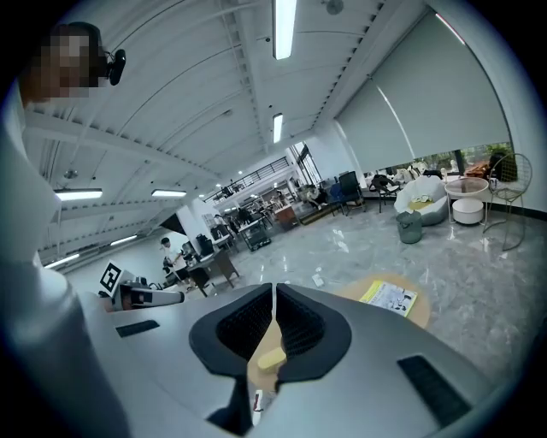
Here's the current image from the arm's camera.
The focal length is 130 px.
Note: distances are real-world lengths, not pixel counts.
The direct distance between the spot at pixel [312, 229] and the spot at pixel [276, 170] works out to 248.5 cm.
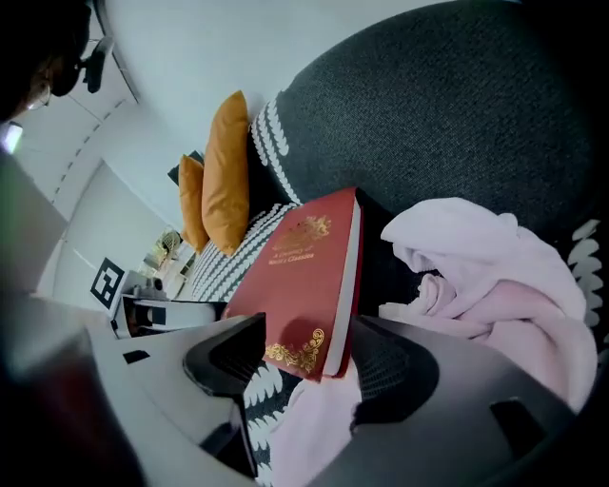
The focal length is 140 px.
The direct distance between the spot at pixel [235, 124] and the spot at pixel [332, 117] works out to 32.5 cm.
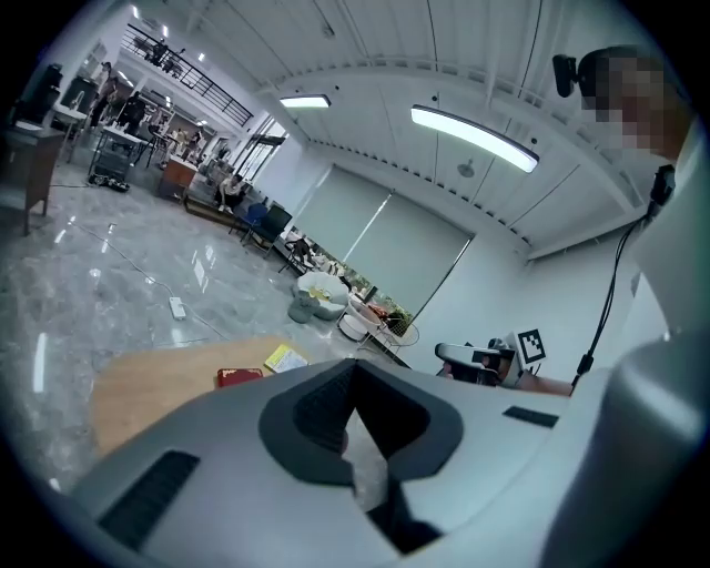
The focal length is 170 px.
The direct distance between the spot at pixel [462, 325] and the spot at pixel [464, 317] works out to 12.2 cm.
